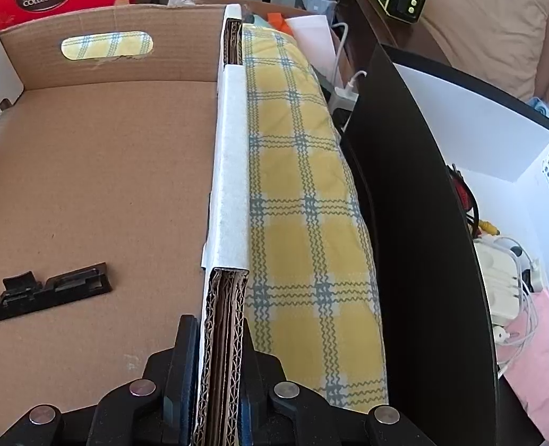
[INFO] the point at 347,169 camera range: 20 cm
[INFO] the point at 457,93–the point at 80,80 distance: 32 cm
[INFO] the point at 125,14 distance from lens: 16 cm
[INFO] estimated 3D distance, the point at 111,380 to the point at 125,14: 21 cm
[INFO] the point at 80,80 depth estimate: 19 cm
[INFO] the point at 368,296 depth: 15 cm
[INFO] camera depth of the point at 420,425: 14 cm
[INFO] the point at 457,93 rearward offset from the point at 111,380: 15 cm
